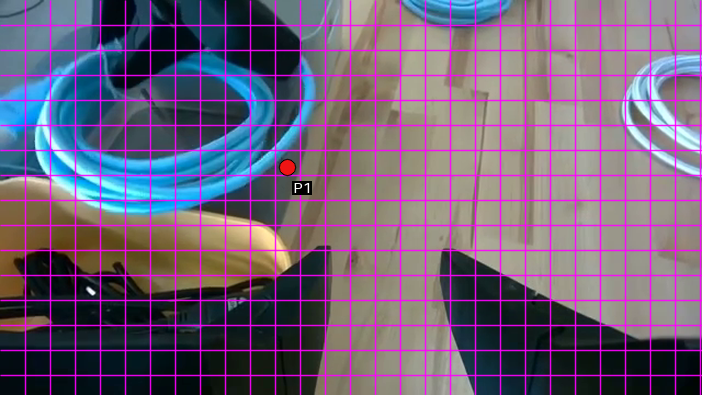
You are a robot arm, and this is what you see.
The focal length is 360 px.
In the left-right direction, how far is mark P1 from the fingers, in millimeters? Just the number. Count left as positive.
+67
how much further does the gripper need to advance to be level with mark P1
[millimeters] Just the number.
199
